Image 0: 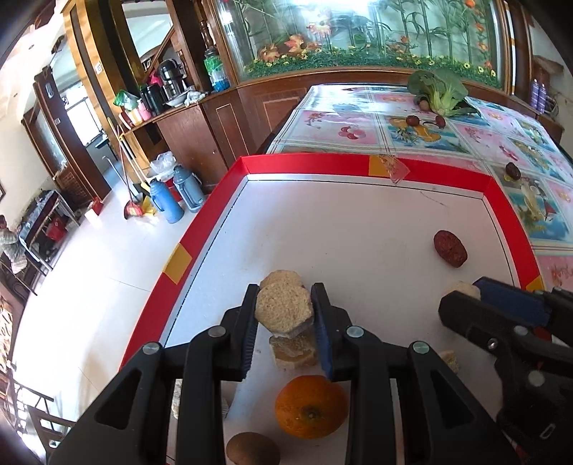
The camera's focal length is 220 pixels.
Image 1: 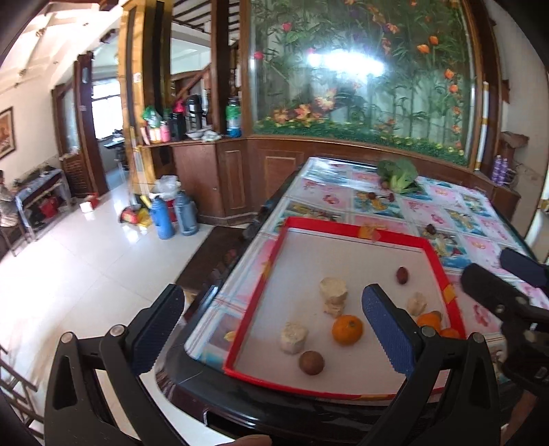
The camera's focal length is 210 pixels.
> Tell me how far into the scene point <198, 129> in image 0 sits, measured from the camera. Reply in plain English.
1208 mm.
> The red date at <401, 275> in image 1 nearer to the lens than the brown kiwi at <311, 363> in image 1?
No.
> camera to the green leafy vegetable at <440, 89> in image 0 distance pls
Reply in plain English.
Looks like 264 mm.
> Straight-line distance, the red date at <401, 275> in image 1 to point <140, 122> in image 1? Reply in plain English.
Around 2115 mm, point to point.
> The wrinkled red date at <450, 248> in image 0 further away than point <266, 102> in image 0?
No.
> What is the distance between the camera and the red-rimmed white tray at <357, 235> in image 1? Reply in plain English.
Its depth is about 342 mm.
